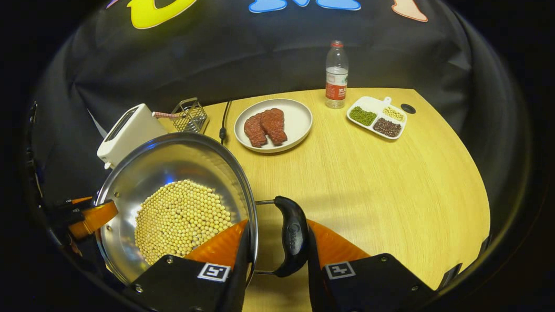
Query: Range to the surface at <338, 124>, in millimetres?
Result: Approx. 421 mm.
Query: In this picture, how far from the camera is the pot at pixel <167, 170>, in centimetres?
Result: Approx. 21.9 cm.
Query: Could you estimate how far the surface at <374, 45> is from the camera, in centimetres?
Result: Approx. 37.6 cm.
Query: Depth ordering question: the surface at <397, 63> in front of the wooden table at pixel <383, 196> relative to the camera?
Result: No.
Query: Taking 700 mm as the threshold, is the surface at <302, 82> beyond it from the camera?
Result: No.
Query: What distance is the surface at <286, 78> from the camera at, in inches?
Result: Approx. 20.4 in.
